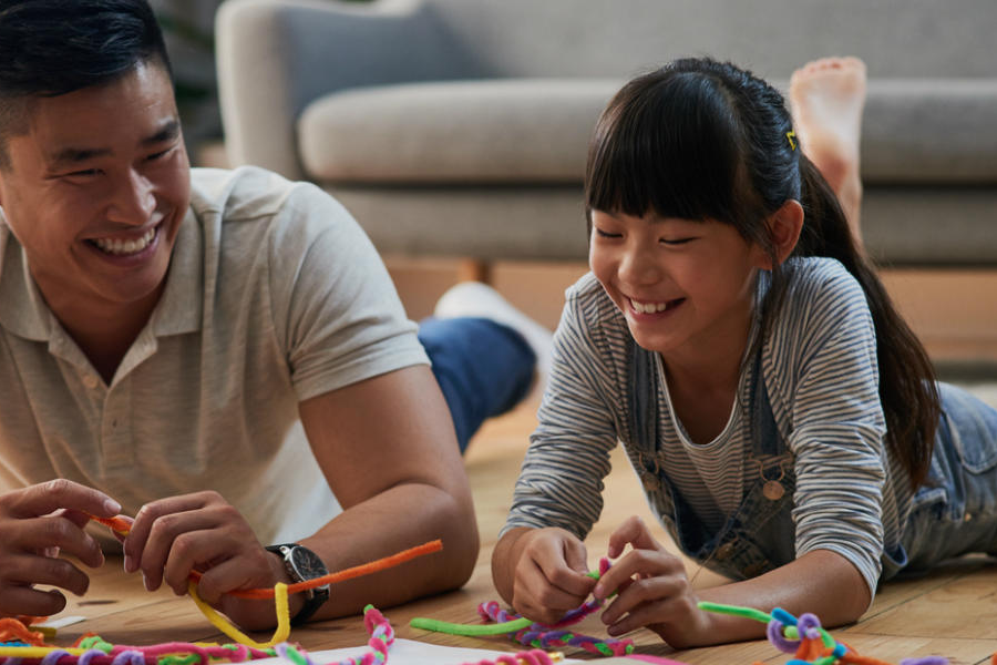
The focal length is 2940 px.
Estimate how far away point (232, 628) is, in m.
2.137
